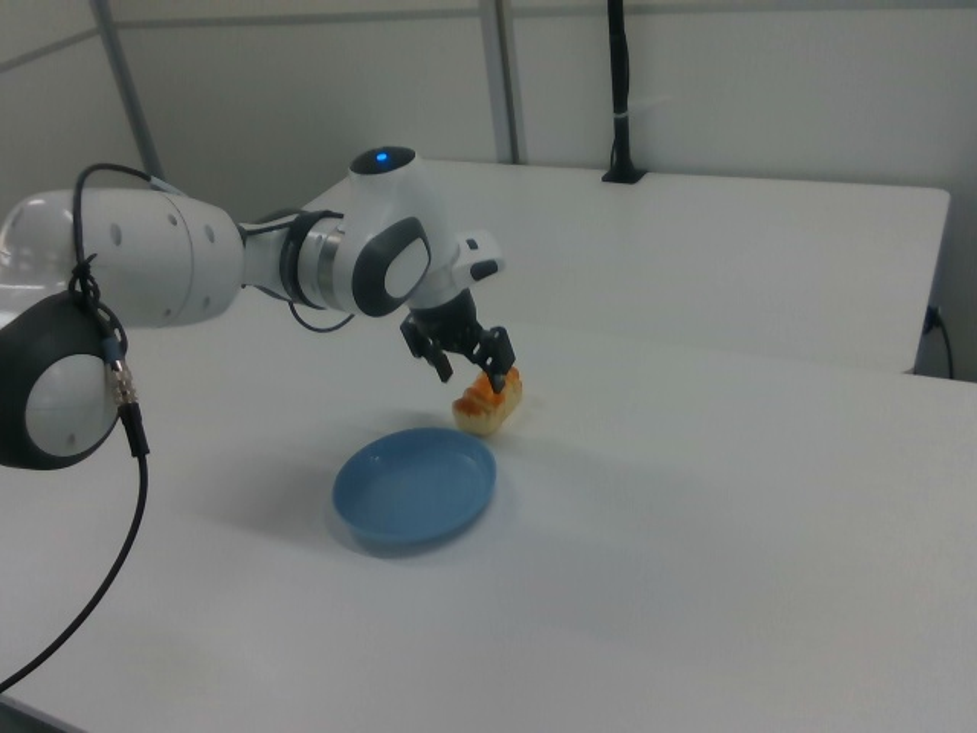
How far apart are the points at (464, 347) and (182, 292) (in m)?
0.453
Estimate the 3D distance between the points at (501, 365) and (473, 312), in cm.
7.3
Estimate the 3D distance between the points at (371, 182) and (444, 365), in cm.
33.1
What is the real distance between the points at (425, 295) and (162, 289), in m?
0.376
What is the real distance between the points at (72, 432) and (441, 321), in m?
0.528
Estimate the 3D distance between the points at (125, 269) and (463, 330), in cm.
48.9
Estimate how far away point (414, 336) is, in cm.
115.5
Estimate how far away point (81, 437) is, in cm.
60.1
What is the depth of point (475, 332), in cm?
110.6
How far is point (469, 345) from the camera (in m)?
1.115
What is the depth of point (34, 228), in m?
0.642
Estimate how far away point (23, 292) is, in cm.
63.2
